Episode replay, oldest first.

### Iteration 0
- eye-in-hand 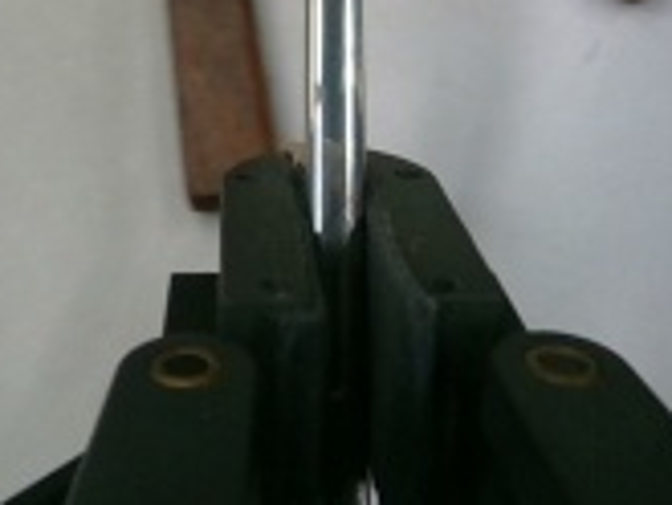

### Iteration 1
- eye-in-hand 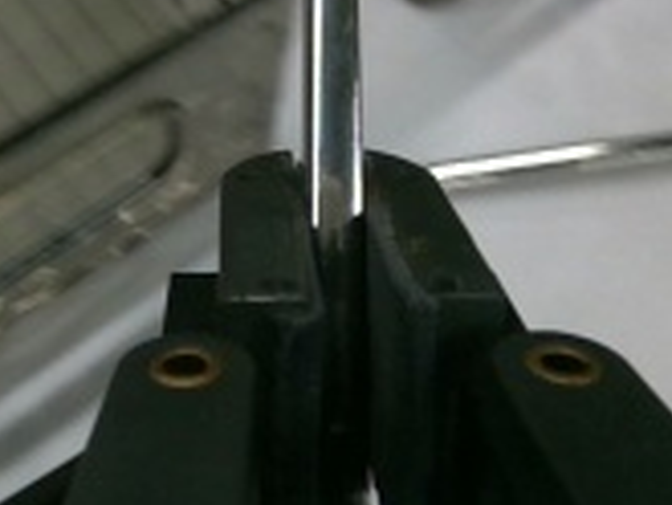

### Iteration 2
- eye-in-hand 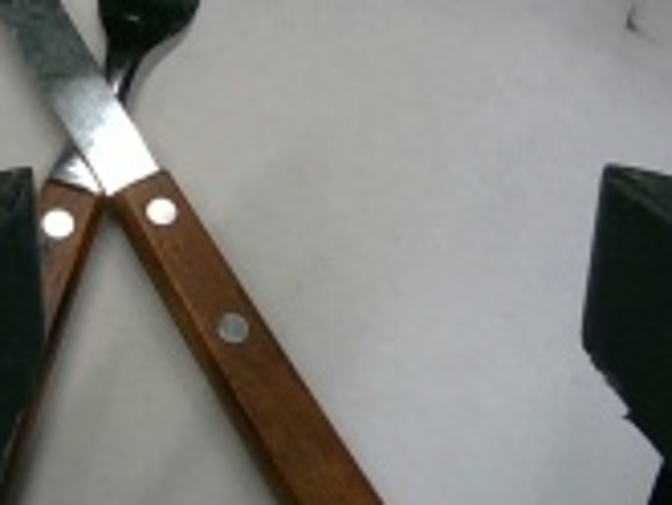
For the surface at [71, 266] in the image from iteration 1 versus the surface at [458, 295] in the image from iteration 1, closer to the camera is the surface at [458, 295] in the image from iteration 1.
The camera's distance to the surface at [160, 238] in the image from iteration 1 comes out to 20.6 cm.
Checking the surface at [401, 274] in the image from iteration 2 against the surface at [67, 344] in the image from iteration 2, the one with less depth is the surface at [67, 344] in the image from iteration 2.
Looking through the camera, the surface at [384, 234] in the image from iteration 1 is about 9.0 cm away.
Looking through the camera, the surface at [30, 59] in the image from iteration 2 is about 18.4 cm away.
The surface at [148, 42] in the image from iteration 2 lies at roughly 20.1 cm from the camera.
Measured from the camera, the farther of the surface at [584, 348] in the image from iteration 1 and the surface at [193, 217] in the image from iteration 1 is the surface at [193, 217] in the image from iteration 1.
